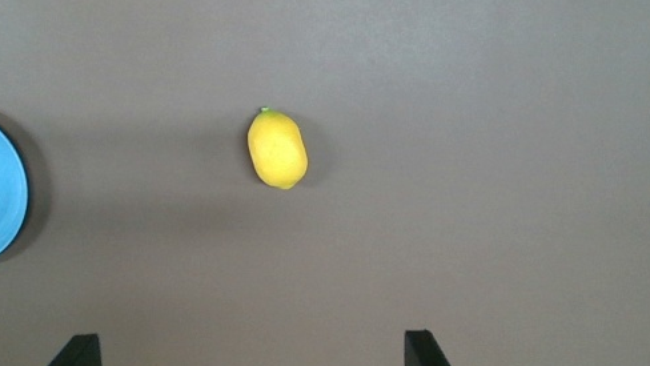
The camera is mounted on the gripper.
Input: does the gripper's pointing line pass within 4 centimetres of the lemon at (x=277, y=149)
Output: yes
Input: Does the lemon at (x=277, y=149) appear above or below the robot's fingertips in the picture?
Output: above
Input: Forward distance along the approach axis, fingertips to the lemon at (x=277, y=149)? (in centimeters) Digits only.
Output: 39.1
